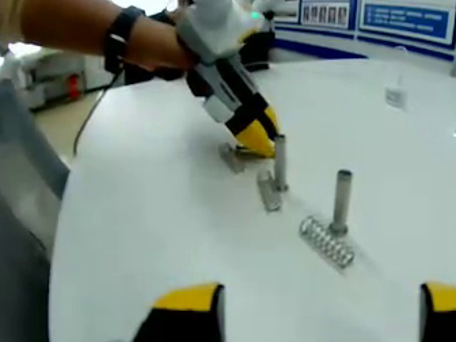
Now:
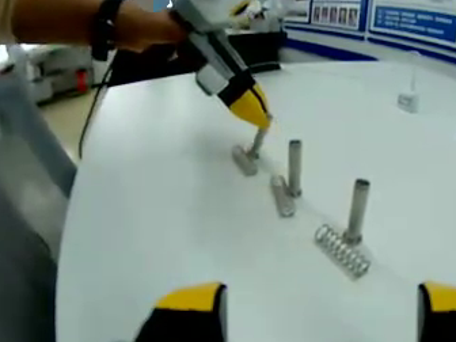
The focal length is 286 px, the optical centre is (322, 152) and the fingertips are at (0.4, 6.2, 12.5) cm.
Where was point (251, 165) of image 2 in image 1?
[239, 162]
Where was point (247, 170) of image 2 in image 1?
[235, 166]
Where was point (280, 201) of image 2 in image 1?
[266, 196]
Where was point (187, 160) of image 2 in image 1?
[178, 159]
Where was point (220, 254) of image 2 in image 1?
[212, 250]
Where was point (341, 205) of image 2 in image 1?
[326, 197]
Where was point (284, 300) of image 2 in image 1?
[271, 293]
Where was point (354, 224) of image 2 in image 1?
[339, 215]
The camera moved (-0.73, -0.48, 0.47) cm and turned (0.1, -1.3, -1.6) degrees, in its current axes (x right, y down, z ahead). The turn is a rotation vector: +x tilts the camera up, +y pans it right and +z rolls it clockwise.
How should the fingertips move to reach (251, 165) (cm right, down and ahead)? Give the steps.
Same point in image 1: (239, 162)
Lens distortion: small
With the camera's turn undone = (239, 162) rotated by (-0.1, 1.3, 1.6) degrees = (246, 160)
Disparity in x = 246 - 251 = -5 px, too small to triangulate
Depth by eye: about 31.1 cm
Right of the camera: about -7.9 cm
Down from the camera: about 1.5 cm
Offset = (right, down, depth) - fingertips = (-7.9, 1.5, 31.1) - (0.4, 6.2, 12.5) = (-8.3, -4.7, 18.6) cm
Would closing now pinch that exact spot? no
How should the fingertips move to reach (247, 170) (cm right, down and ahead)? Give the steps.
Same point in image 1: (235, 166)
Lens distortion: small
With the camera's turn undone = (235, 166) rotated by (-0.1, 1.3, 1.6) degrees = (242, 164)
Disparity in y = 164 - 170 = -6 px, too small to triangulate
Depth by eye: about 30.8 cm
Right of the camera: about -8.3 cm
Down from the camera: about 2.0 cm
Offset = (right, down, depth) - fingertips = (-8.3, 2.0, 30.8) - (0.4, 6.2, 12.5) = (-8.7, -4.2, 18.3) cm
Would closing now pinch that exact spot? no
